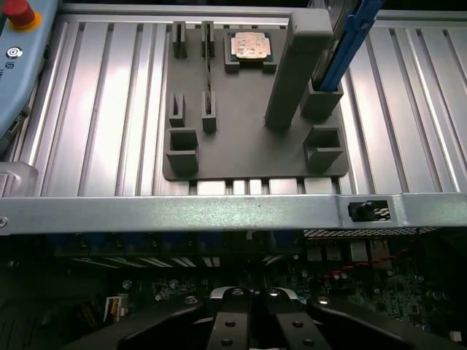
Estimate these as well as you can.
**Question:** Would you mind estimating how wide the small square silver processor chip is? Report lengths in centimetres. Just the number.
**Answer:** 5.1

